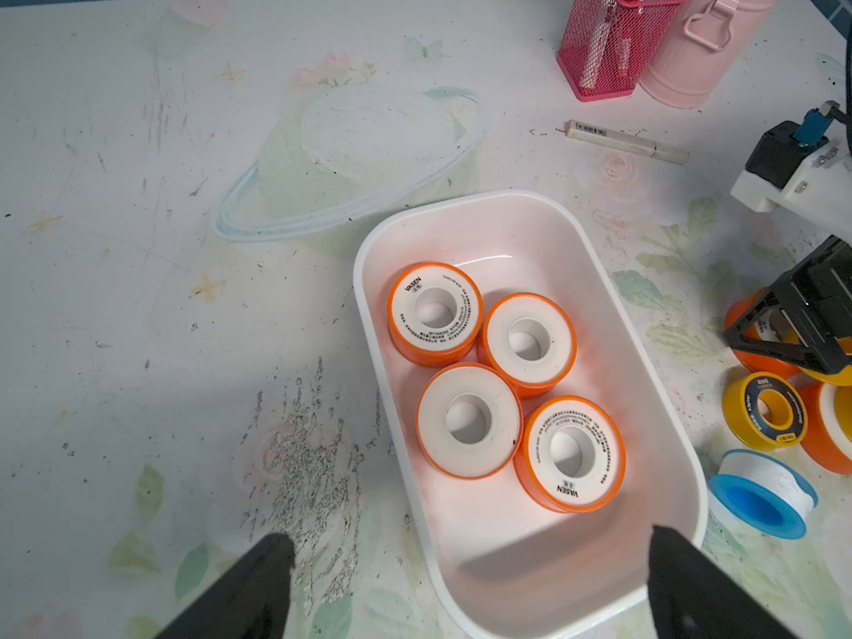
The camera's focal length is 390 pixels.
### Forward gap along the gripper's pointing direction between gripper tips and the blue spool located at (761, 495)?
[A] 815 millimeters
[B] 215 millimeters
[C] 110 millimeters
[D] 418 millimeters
C

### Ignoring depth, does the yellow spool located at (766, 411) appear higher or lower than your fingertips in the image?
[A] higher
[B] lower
A

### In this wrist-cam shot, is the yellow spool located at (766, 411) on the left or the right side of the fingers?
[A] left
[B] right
B

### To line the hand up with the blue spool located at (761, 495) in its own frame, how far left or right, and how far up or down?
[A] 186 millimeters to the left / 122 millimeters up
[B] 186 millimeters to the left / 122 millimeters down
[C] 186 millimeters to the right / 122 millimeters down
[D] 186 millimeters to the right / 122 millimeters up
C

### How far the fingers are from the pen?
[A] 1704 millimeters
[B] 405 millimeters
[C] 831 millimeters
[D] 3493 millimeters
B

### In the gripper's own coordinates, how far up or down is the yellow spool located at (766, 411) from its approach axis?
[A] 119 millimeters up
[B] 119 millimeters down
B

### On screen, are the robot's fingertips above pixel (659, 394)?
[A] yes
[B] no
B

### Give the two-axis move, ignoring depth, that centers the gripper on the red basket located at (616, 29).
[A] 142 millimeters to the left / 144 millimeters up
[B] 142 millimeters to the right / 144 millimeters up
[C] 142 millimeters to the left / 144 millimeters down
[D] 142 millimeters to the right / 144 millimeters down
B

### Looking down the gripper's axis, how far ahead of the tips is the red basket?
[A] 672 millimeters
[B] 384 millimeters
B

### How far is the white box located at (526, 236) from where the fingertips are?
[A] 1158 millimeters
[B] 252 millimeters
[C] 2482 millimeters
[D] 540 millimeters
B

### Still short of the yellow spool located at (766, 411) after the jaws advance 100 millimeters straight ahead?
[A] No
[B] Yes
B

